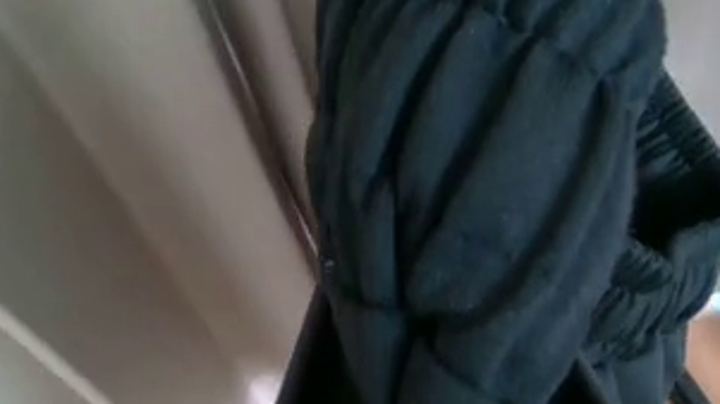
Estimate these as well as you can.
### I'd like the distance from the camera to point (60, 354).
63.3 cm

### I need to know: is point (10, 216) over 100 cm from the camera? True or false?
False

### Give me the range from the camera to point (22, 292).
56.1 cm

